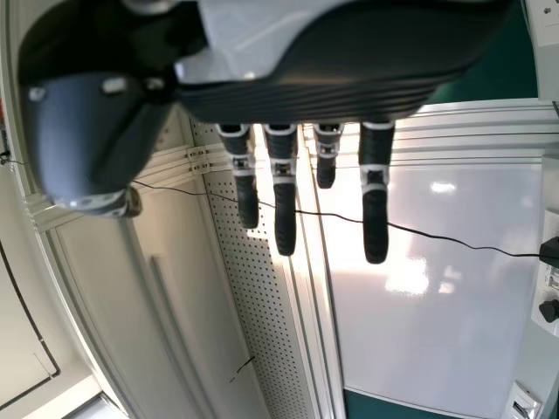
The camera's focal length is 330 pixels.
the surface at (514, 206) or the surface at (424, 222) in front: the surface at (514, 206)
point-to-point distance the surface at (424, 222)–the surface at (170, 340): 73.3 cm
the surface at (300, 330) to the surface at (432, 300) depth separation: 23.6 cm
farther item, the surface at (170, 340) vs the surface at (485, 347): the surface at (170, 340)
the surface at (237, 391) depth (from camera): 105.8 cm
